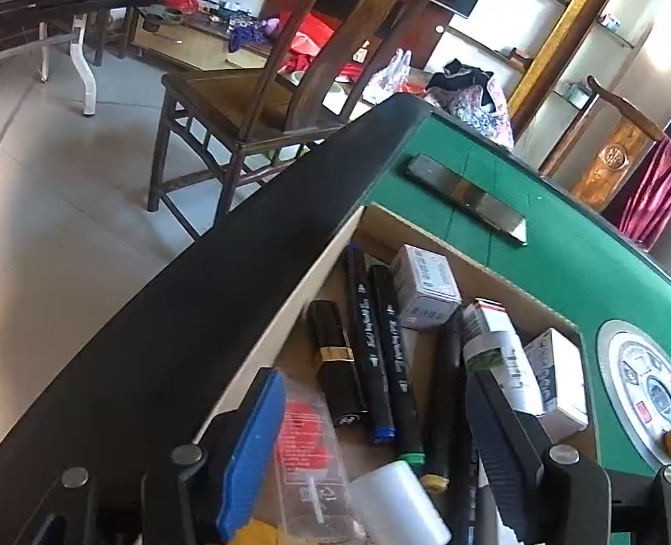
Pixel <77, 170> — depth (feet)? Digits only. 4.1
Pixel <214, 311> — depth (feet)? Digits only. 0.7
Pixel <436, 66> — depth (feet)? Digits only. 6.5
